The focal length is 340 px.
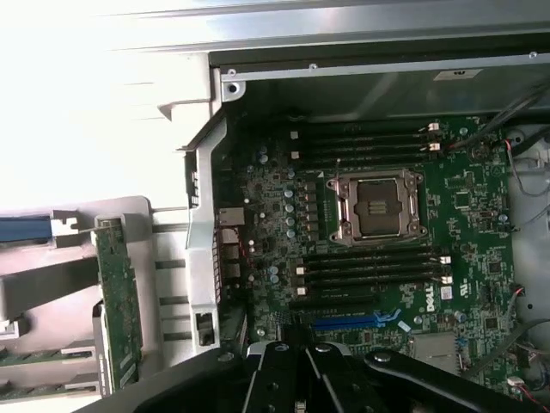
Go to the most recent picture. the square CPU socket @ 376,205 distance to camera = 35.3 cm
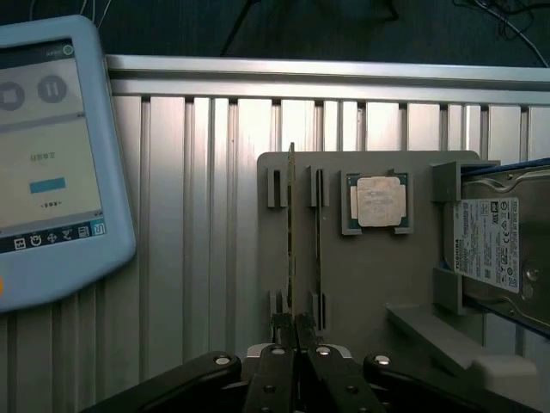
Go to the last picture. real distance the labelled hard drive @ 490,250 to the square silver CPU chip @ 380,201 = 9.0 cm
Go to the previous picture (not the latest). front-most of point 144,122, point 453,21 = Point 453,21
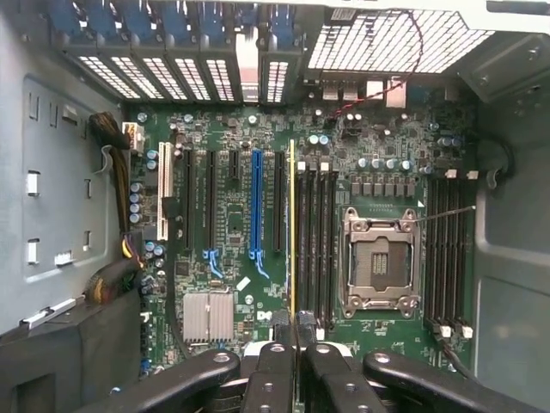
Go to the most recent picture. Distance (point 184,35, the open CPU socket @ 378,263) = 24.2 cm
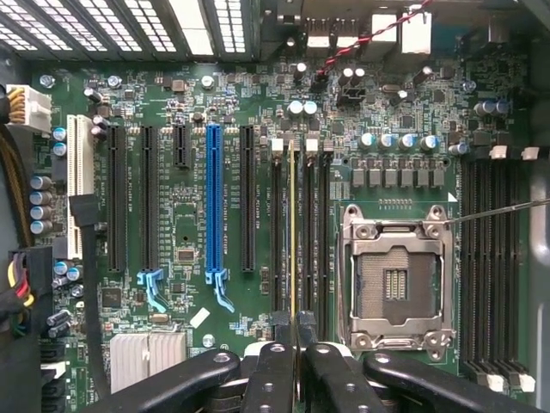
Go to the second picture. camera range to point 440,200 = 29.8 cm
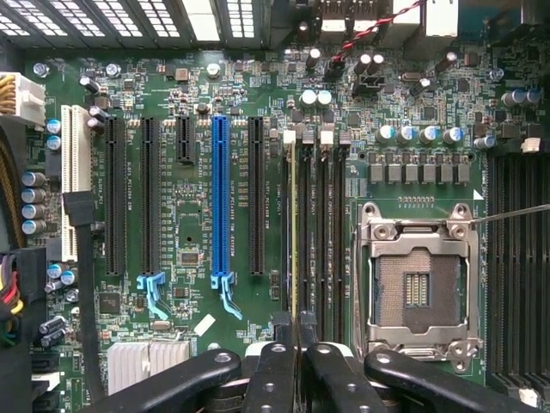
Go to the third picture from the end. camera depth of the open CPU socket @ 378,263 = 31.4 cm
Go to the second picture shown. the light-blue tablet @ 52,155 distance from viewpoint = 27.5 cm
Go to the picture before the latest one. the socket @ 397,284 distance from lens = 21.9 cm
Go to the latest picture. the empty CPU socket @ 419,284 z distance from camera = 20.1 cm
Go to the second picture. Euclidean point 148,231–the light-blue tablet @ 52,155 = 9.8 cm
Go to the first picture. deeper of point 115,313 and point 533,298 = Point 533,298
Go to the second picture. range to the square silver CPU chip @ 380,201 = 29.4 cm
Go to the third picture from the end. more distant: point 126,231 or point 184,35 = Point 126,231
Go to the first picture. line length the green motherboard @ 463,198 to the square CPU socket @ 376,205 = 9.6 cm
